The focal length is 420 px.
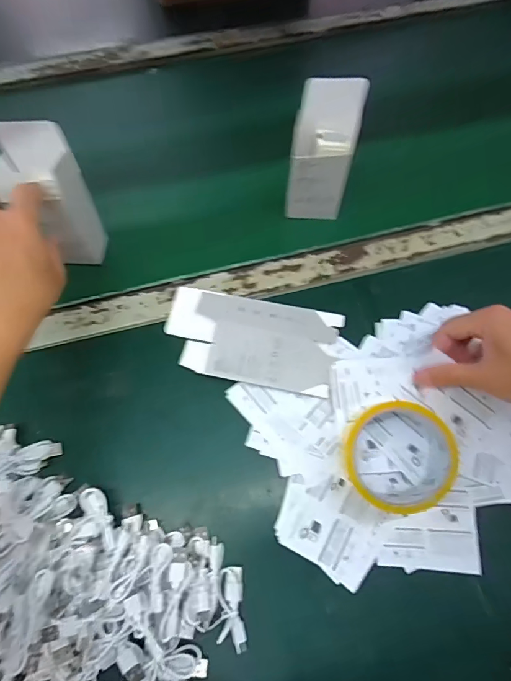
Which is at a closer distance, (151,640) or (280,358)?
(151,640)

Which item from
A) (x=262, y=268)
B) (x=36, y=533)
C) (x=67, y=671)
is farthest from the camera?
(x=262, y=268)

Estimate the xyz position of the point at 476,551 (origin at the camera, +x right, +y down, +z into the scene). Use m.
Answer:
(0.199, 0.190, 0.375)

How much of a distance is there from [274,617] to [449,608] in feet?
0.502

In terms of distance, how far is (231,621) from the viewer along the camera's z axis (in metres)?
0.348

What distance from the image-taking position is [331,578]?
0.365 metres

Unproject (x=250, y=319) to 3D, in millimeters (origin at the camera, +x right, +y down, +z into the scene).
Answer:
(-6, -23, 453)

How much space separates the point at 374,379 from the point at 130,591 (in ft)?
0.940

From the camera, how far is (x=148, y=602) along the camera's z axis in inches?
13.22

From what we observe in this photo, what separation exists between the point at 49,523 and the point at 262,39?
719 mm

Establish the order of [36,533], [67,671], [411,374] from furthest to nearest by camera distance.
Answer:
1. [411,374]
2. [36,533]
3. [67,671]

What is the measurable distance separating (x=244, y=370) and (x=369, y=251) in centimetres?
21.2

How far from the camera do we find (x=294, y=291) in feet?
1.575

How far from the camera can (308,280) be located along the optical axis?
1.583 ft

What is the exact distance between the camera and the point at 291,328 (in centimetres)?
44.8

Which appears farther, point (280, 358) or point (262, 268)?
point (262, 268)

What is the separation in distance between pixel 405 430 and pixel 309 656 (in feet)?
0.695

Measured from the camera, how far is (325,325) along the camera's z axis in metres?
0.453

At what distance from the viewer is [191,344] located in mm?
446

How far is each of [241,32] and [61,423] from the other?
0.630 m

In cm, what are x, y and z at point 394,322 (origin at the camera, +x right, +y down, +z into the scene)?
(15.3, -2.0, 46.0)

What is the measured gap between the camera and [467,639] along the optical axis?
357 millimetres

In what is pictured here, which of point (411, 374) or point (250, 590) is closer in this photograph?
point (250, 590)
